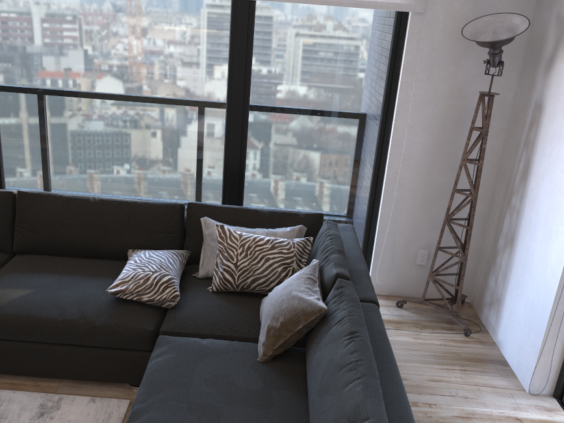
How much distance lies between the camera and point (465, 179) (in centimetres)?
364

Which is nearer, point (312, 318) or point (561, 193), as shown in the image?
point (312, 318)

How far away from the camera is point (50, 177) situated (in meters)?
3.72

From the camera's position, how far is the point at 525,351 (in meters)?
3.06

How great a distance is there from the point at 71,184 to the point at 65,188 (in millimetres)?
47

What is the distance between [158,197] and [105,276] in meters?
0.89

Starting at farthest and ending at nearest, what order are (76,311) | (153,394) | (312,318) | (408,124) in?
(408,124)
(76,311)
(312,318)
(153,394)

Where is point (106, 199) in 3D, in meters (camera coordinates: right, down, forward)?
(-0.99, -0.07, 3.24)

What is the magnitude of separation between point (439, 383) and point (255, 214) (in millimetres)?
1329

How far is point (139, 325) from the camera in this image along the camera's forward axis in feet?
8.64

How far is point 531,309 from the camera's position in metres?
3.04

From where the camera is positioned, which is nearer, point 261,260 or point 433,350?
point 261,260

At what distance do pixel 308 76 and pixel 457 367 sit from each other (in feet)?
6.17

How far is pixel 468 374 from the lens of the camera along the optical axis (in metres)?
3.11

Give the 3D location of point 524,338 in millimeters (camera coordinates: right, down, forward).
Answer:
(1283, 677, 3088)

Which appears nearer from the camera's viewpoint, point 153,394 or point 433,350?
point 153,394

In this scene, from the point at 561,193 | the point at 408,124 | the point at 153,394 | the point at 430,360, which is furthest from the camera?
the point at 408,124

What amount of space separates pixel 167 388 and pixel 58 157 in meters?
2.08

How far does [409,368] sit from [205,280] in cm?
119

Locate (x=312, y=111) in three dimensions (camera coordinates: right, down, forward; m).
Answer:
(0.19, -0.62, 3.59)

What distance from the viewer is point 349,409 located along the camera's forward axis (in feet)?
5.72

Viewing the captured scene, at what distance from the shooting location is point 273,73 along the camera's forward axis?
11.5 ft

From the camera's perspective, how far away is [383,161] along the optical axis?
3.66m
